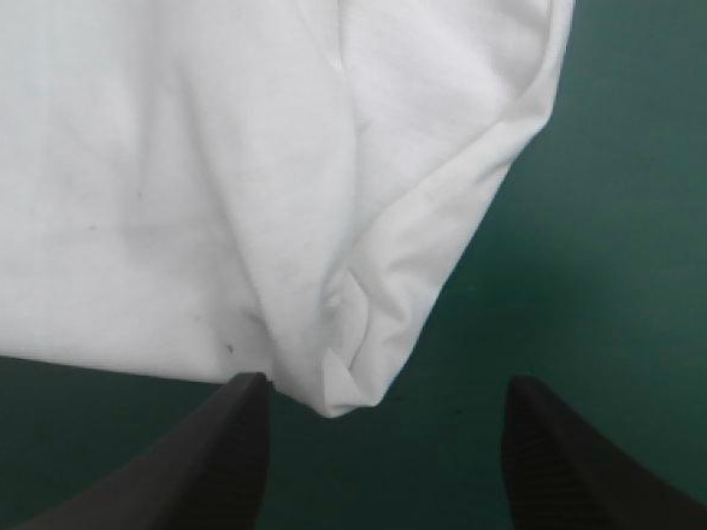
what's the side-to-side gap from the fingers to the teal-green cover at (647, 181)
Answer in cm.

7.4 cm right

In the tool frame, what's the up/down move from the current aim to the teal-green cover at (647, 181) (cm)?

3.5 cm up

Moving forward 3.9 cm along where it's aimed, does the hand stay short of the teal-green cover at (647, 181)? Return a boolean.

true

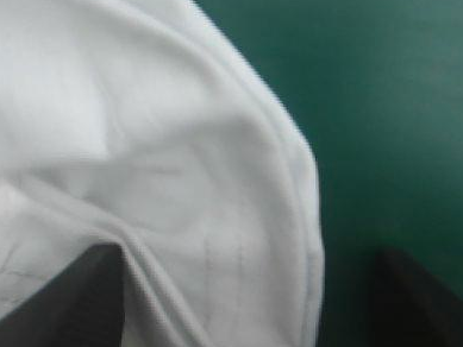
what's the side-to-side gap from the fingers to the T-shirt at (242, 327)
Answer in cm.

0.1 cm left

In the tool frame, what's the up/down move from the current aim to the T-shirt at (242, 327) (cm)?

0.7 cm down

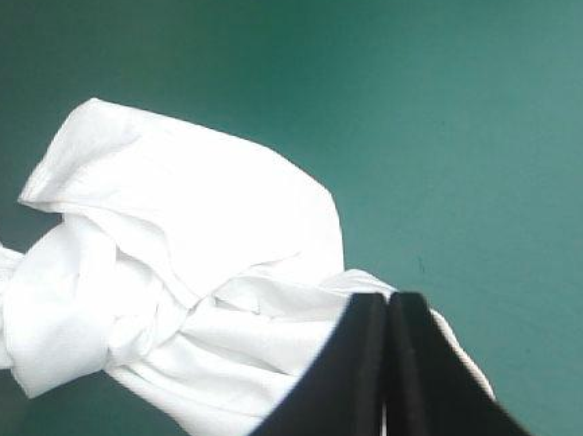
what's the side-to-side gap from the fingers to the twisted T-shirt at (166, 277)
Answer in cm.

12.5 cm left

